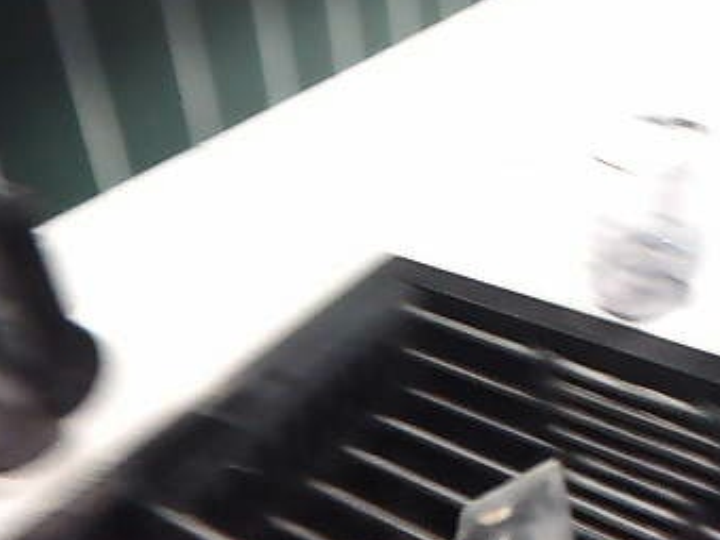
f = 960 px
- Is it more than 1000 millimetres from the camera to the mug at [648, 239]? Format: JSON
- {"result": false}
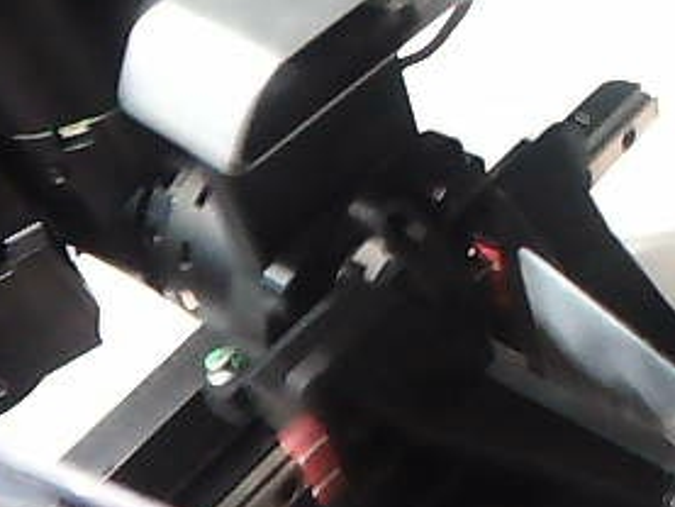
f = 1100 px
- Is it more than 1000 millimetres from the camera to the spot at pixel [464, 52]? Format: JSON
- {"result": false}
